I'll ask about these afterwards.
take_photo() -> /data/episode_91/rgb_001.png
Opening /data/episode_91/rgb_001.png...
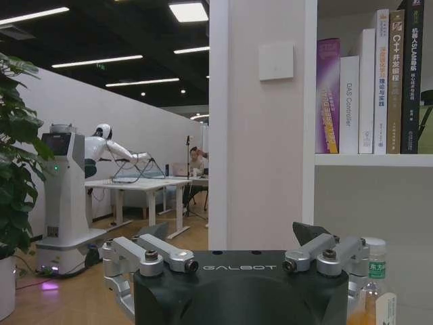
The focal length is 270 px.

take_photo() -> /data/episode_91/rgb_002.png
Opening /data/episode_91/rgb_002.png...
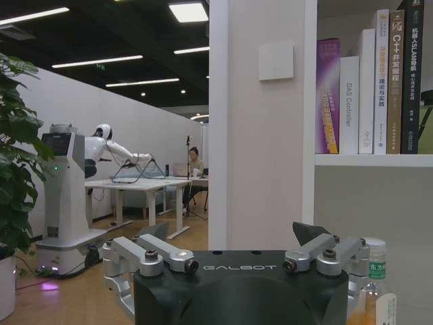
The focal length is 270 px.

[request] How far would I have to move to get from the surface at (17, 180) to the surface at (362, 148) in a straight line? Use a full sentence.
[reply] Taking depth into account, the surface at (17, 180) and the surface at (362, 148) are 2.04 m apart.
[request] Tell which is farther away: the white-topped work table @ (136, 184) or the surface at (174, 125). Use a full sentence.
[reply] Comparing how far the white-topped work table @ (136, 184) and the surface at (174, 125) are from the camera, the farther is the surface at (174, 125).
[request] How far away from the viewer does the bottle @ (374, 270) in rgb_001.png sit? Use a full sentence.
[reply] The range from the camera to the bottle @ (374, 270) in rgb_001.png is 0.41 m.
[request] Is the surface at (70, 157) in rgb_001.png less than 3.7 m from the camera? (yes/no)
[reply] Yes.
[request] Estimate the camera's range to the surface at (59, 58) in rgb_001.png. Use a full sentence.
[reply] The range from the camera to the surface at (59, 58) in rgb_001.png is 6.84 m.
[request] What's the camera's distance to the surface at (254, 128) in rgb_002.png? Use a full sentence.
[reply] The surface at (254, 128) in rgb_002.png lies at roughly 0.69 m from the camera.
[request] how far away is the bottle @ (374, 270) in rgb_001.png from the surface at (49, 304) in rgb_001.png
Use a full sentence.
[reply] The estimated distance from the bottle @ (374, 270) in rgb_001.png to the surface at (49, 304) in rgb_001.png is 2.24 m.
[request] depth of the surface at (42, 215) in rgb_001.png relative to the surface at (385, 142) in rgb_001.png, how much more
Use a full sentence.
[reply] With the surface at (385, 142) in rgb_001.png set to zero depth, the surface at (42, 215) in rgb_001.png sits at 2.90 m.
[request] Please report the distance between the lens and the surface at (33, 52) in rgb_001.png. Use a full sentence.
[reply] The camera is separated from the surface at (33, 52) in rgb_001.png by 6.59 m.
